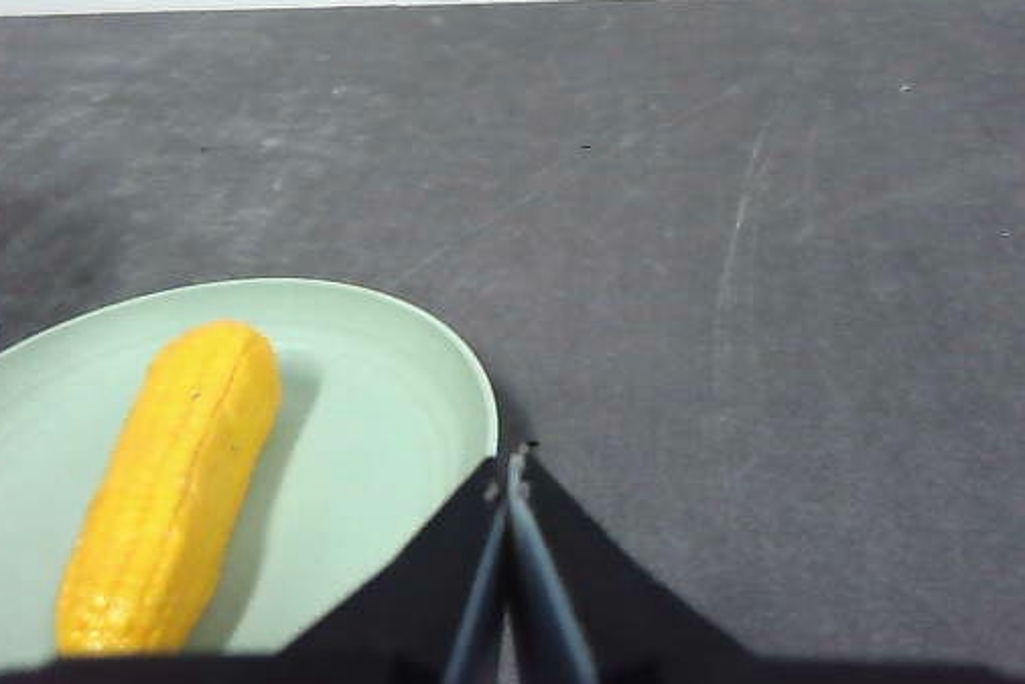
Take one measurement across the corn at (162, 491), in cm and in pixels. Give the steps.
Physical size ~ 3.8 cm
Endpoints: (106, 471), (234, 518)
Apparent size = sqrt((234 - 106)**2 + (518 - 471)**2) = 136 px
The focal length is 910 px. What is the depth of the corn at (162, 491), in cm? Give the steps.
Depth = focal length * physical size / apparent size = 910 * 3.8 / 136 = 25.4 cm
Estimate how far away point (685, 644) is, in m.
0.08
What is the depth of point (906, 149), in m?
0.48
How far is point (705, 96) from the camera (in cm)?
56.2
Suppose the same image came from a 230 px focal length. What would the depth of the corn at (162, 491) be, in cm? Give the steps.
Depth = focal length * physical size / apparent size = 230 * 3.8 / 136 = 6.4 cm
